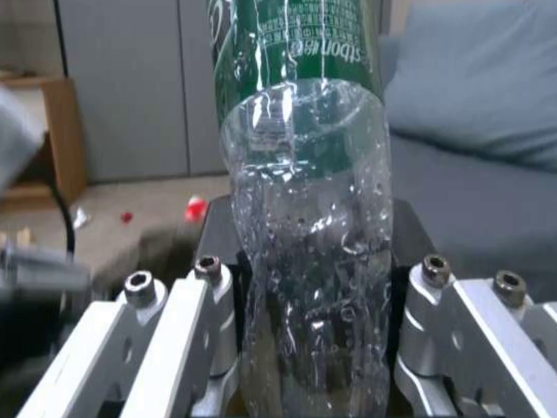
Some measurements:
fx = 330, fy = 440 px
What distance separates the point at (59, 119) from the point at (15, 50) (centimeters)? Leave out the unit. 34
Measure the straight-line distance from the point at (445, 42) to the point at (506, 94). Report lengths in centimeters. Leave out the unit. 26
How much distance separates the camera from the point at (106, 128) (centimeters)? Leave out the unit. 170
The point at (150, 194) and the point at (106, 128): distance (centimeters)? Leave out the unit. 36
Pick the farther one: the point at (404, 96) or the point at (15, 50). point at (15, 50)
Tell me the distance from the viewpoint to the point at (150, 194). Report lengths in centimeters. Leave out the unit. 164
